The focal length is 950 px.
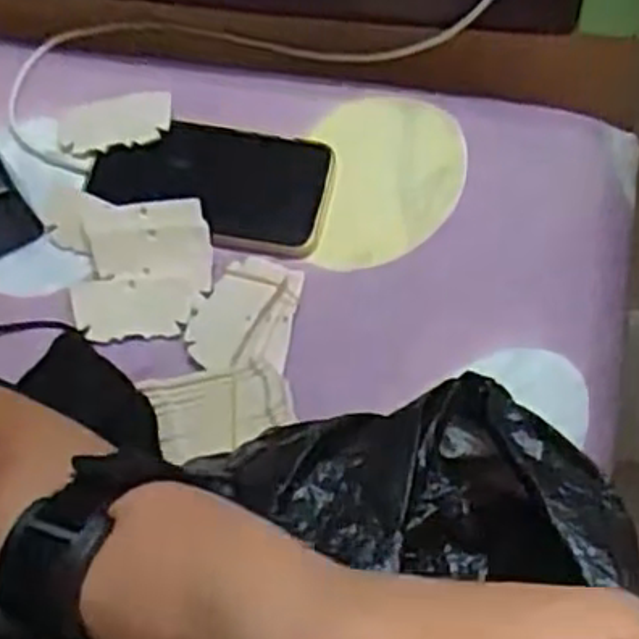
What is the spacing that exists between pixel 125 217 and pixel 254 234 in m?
0.076

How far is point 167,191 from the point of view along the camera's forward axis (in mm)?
587

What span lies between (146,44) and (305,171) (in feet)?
0.540

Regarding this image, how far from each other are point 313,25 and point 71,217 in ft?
0.620

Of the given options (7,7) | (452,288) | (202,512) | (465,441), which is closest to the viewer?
(202,512)

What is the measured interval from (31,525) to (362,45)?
438 mm

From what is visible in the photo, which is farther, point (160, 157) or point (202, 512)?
point (160, 157)

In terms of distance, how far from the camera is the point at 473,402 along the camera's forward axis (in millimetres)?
381

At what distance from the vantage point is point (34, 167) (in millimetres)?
627

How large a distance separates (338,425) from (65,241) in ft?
0.926

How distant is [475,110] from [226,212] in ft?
0.555

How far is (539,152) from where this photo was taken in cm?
57.8

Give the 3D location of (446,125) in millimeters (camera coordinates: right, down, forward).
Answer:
(77, -116, 579)

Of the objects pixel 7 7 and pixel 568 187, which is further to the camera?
pixel 7 7

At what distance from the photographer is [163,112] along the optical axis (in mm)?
612

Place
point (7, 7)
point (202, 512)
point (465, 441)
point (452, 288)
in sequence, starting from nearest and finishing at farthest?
point (202, 512) → point (465, 441) → point (452, 288) → point (7, 7)

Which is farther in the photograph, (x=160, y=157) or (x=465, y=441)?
(x=160, y=157)

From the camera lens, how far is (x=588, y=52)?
0.586 m

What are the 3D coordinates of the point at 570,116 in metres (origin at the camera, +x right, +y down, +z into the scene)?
(0.158, -0.127, 0.600)

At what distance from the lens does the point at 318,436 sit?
0.378 meters

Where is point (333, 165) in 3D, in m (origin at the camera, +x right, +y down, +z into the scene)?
(0.009, -0.093, 0.590)

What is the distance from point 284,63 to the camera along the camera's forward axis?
0.661 m

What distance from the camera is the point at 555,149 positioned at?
57.7 centimetres
